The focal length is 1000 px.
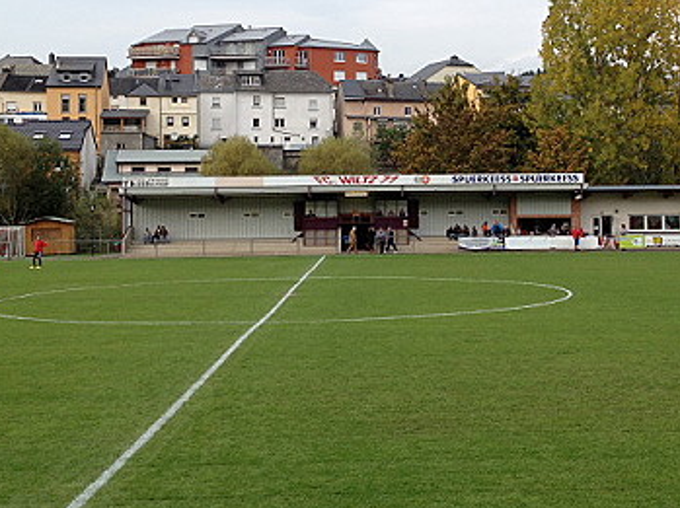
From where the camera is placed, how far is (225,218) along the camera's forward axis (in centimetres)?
6846

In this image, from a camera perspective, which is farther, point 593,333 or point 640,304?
point 640,304

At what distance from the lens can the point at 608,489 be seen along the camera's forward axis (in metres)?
9.19

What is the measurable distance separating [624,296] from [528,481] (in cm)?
2004

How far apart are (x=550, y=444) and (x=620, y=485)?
1700mm

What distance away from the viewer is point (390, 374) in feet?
51.6

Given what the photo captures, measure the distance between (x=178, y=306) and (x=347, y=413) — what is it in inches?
625

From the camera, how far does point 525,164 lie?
74.3 metres

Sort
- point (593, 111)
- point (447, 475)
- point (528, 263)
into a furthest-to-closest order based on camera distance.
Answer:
point (593, 111) > point (528, 263) > point (447, 475)

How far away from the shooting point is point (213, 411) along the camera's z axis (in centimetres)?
1320

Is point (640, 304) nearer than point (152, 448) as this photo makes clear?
No

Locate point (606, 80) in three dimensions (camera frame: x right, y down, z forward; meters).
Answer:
(18.00, -11.67, 65.88)

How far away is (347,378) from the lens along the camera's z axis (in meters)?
15.5

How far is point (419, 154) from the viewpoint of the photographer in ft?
246

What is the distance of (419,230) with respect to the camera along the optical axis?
6865 cm

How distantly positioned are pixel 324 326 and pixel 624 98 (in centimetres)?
4852

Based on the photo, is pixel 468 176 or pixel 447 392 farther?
pixel 468 176

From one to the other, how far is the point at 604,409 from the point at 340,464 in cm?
413

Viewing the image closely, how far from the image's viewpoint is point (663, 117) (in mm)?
63791

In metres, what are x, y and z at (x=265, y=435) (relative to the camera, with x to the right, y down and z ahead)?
(-0.84, 2.08, 11.77)

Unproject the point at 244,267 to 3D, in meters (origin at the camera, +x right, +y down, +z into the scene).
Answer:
(-4.45, 0.61, 47.46)

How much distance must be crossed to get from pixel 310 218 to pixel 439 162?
11.5 metres

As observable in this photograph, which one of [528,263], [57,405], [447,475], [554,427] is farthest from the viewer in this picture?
[528,263]
